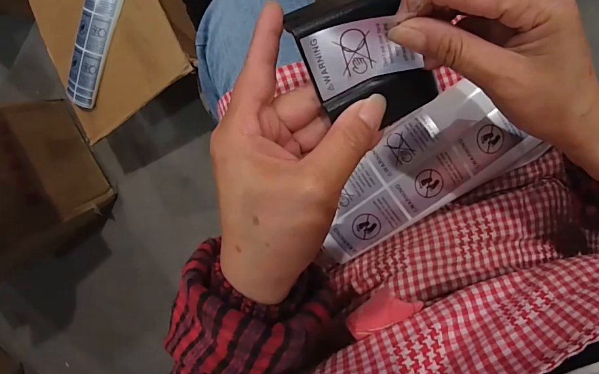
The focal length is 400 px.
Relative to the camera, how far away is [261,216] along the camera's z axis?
18.3cm

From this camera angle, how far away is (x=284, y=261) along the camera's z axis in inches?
7.43

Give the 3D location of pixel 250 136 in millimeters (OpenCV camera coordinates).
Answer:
(-23, -24, 186)

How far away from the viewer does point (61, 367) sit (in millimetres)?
1081

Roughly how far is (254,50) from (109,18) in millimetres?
462

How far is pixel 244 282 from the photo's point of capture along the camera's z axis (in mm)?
197

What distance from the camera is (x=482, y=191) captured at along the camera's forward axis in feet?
1.055

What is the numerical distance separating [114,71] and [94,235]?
518 millimetres

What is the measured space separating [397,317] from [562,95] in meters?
0.159

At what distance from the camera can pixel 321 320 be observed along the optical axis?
211mm

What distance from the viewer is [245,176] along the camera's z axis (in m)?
0.183

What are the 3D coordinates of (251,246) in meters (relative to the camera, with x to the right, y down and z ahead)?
(-0.023, 0.028, 0.187)

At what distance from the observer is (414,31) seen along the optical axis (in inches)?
7.02

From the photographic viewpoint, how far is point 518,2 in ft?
0.468

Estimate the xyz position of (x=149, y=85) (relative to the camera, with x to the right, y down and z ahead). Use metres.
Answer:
(-0.222, -0.149, 0.551)
